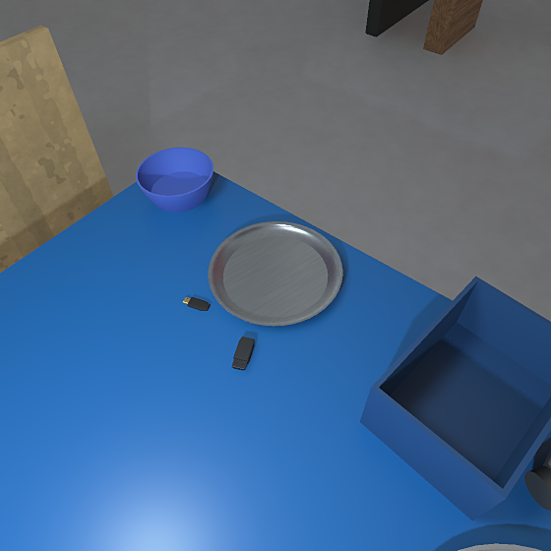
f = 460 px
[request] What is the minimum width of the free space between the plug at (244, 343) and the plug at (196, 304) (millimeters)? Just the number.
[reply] 55
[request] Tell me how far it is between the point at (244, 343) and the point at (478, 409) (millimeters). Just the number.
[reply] 235
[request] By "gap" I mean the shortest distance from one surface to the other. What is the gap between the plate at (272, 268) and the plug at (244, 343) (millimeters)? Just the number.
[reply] 16
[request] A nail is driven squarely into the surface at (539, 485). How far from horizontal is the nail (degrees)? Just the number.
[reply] 1
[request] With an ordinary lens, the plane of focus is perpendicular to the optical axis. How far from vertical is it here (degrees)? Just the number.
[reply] 51
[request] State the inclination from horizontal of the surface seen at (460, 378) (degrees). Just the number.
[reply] 0
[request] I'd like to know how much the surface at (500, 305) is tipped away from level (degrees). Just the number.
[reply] 90
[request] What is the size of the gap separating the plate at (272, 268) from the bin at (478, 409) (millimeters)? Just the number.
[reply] 104
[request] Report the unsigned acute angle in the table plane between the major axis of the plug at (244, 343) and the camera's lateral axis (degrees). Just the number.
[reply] 76
